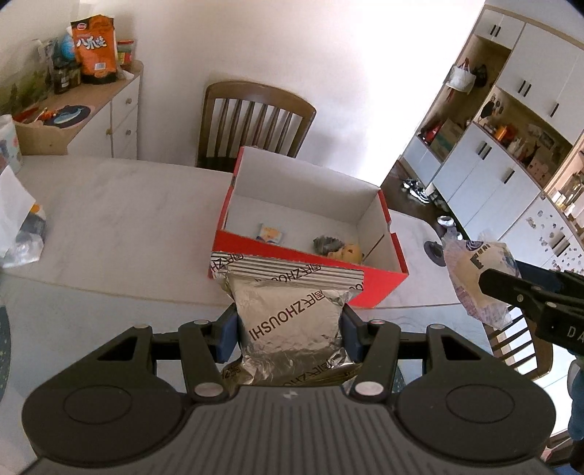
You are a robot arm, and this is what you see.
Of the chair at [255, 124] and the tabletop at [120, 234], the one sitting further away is the chair.
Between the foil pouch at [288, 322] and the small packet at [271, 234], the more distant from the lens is the small packet.
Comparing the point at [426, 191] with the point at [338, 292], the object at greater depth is the point at [426, 191].
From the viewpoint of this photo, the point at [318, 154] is 1277 millimetres away.
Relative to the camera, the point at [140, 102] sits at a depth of 922 millimetres.
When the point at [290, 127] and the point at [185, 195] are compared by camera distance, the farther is the point at [290, 127].
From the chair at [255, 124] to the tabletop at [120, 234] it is 875 millimetres.
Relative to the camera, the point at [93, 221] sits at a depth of 373 millimetres.
